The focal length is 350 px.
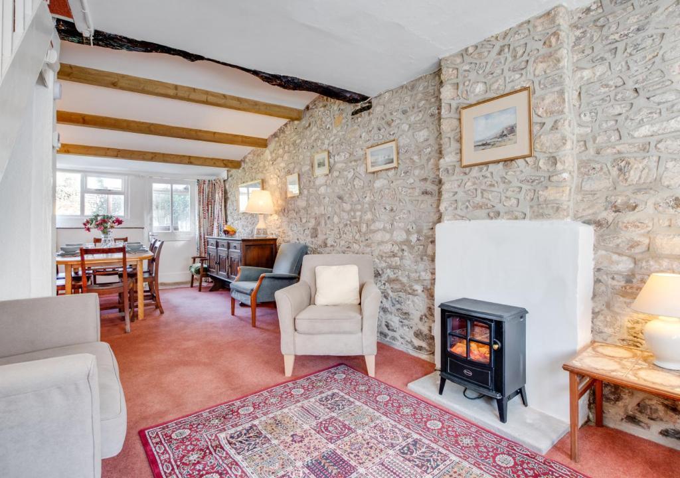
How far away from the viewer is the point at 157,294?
4.58 meters

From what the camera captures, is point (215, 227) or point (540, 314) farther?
point (215, 227)

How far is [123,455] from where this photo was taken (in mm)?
1762

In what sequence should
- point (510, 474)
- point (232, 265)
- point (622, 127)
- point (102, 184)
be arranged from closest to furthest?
point (510, 474) < point (622, 127) < point (232, 265) < point (102, 184)

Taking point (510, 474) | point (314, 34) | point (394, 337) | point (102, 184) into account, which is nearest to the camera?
point (510, 474)

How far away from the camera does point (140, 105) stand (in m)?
4.30

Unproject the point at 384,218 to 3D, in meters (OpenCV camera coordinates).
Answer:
(0.43, -0.20, 3.38)

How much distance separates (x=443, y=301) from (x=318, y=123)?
8.93 feet

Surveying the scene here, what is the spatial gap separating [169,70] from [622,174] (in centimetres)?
385

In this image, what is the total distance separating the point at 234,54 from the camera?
2.77m

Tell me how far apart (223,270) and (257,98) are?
278cm

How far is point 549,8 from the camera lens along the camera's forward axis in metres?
2.09

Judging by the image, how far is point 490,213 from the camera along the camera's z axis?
95.7 inches

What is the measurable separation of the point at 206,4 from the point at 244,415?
8.37 feet

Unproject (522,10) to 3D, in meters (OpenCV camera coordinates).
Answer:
(1.10, -1.37, 2.12)

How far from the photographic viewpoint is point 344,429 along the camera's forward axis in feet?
6.48

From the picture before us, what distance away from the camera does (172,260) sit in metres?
7.12

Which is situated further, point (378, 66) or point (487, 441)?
point (378, 66)

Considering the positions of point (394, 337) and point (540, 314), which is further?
point (394, 337)

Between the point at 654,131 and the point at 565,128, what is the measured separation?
0.40m

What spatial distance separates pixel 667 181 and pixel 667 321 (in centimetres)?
71

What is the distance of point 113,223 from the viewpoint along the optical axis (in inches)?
184

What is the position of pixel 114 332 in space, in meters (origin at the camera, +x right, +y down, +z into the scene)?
(-2.45, 1.01, 3.83)
